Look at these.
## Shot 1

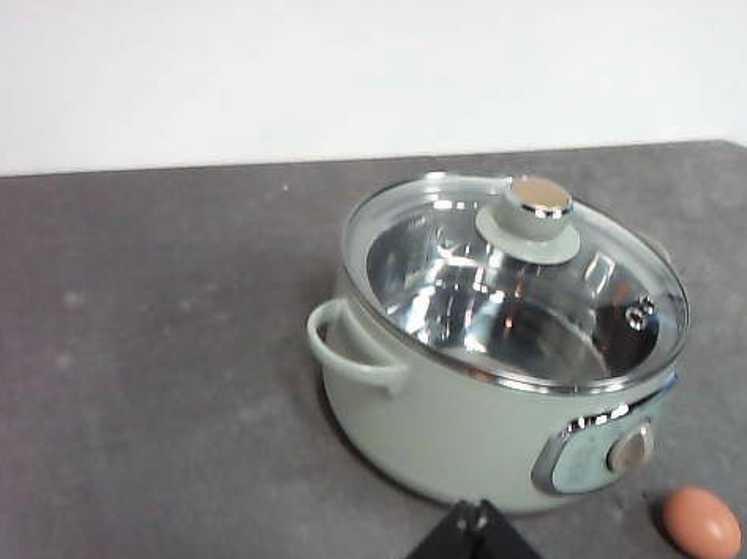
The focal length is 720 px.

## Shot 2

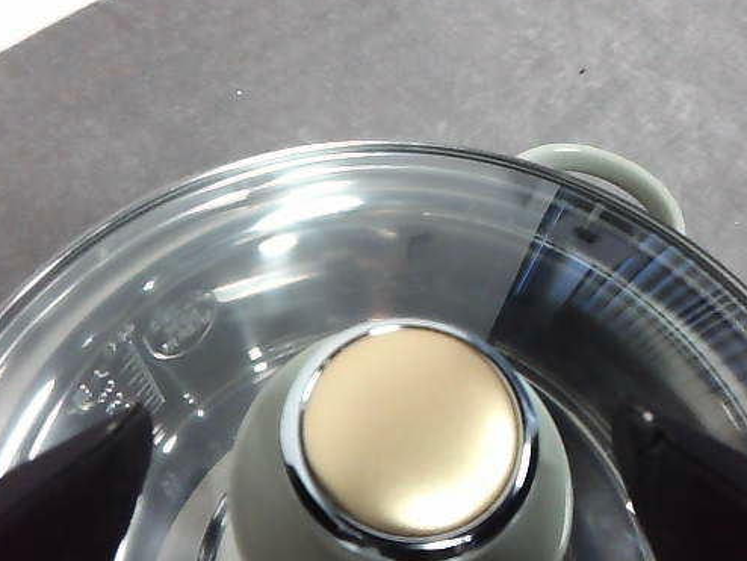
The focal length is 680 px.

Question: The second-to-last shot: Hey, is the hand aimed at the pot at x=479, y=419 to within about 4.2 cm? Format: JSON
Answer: {"answer": false}

